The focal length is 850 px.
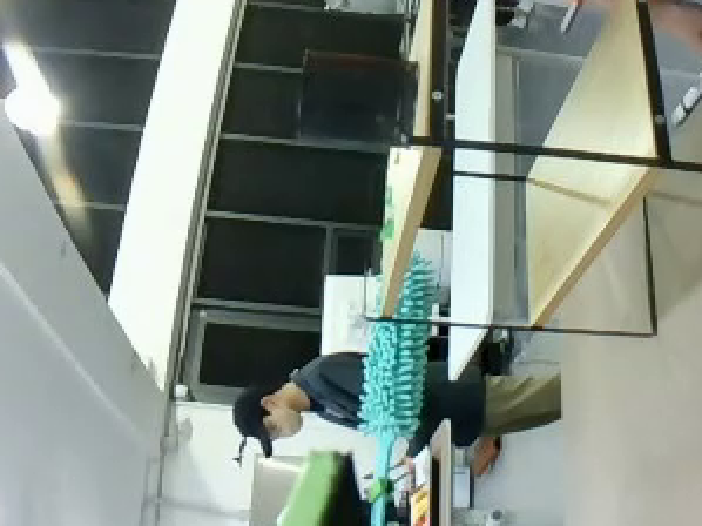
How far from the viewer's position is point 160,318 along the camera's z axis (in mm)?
5741

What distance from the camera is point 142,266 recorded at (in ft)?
19.06

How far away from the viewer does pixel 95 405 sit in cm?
441.9

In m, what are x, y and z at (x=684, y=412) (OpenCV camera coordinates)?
(0.365, 0.170, 0.877)

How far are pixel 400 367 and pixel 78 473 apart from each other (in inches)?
136.62

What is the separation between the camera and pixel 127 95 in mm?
6157

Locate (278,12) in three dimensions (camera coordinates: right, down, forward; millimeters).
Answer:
(-596, -1910, 6324)

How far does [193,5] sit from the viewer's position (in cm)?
627.1

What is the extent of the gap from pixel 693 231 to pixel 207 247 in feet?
17.40

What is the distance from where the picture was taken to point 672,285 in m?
0.94

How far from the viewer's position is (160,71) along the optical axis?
6.15 m

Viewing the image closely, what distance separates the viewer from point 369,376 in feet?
3.99

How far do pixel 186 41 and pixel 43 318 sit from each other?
322.9cm

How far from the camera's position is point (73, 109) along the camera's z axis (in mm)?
6142

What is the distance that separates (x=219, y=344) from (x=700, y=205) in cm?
523.2

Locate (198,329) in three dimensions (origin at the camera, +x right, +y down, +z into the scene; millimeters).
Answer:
(-1085, 475, 5916)

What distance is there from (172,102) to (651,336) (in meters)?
5.51
